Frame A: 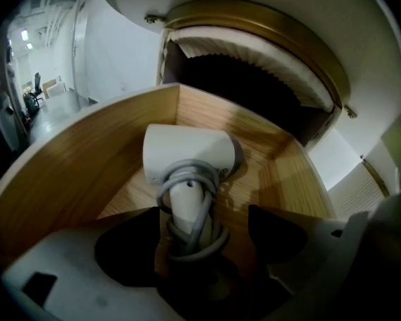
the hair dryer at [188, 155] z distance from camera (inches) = 3.7
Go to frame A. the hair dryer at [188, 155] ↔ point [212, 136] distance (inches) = 1.3
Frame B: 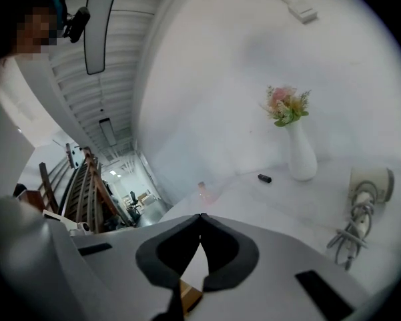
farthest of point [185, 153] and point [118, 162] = point [118, 162]
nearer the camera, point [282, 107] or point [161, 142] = point [282, 107]
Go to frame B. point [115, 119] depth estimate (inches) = 72.0
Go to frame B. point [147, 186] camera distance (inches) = 153.4
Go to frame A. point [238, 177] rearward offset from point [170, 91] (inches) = 1.2
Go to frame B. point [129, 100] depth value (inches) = 63.3
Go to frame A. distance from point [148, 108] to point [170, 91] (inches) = 1.9
